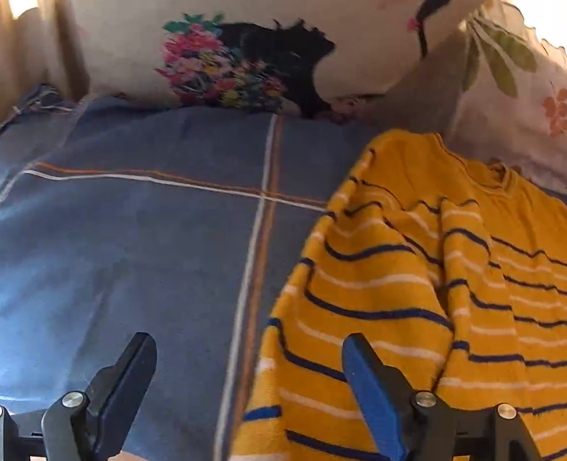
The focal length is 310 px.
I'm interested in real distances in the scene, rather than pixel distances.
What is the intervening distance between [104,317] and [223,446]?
0.099m

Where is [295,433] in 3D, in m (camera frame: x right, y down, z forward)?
(0.009, 0.098, 0.124)

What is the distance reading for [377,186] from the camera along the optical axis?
23.2 cm

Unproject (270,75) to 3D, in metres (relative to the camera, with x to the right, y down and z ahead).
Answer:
(-0.008, -0.142, 0.253)

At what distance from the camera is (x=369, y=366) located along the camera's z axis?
87 mm

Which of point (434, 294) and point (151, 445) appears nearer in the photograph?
point (151, 445)

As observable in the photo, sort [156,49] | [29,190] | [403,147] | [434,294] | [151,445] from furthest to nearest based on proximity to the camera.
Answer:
[403,147]
[156,49]
[29,190]
[434,294]
[151,445]

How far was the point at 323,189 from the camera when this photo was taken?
0.250 m

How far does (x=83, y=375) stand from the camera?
12.1 centimetres

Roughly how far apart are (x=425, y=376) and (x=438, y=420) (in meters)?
0.095

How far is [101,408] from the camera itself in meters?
0.058

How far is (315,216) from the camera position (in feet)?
0.751

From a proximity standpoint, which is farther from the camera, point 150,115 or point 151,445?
point 150,115

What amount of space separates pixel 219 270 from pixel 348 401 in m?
0.109

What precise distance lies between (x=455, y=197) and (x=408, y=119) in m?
0.182

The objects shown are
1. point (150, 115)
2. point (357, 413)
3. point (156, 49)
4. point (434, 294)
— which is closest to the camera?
point (357, 413)

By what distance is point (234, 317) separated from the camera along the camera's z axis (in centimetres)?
16.6

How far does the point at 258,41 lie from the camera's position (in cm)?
21.9

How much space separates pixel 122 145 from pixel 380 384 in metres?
0.257

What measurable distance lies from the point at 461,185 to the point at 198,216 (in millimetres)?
263

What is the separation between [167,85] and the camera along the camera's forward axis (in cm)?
25.9

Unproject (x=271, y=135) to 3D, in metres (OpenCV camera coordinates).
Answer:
(-0.011, -0.091, 0.283)

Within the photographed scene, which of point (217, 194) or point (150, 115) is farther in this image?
point (150, 115)
